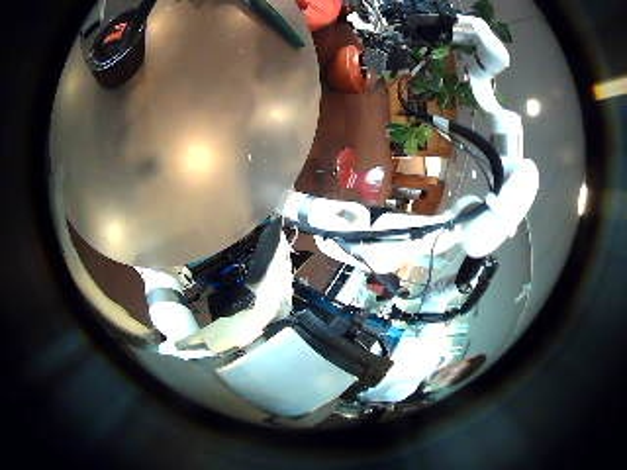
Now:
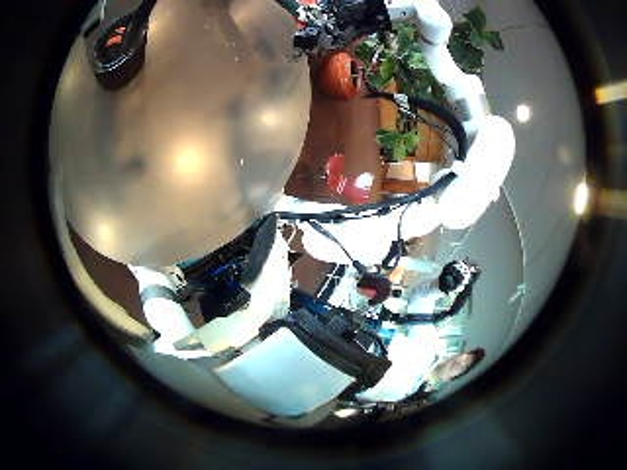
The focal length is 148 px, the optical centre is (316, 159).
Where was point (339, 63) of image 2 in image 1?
[348, 55]
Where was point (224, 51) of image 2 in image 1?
[228, 48]
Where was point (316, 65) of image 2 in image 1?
[325, 59]
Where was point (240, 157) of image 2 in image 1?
[249, 156]
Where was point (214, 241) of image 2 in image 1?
[224, 242]
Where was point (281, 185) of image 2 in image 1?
[291, 183]
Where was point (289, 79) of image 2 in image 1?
[297, 73]
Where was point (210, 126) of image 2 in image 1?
[217, 125]
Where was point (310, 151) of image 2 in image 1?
[320, 146]
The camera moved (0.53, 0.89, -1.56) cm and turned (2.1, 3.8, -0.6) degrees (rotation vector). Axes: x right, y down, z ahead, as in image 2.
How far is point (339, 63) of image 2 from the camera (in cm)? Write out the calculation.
In image 1: (348, 55)
Lens distortion: too large to triangulate
Depth by eye ≈ 158.7 cm
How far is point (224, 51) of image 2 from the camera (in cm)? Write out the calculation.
In image 1: (228, 48)
Lens distortion: too large to triangulate
Depth by eye ≈ 27.4 cm
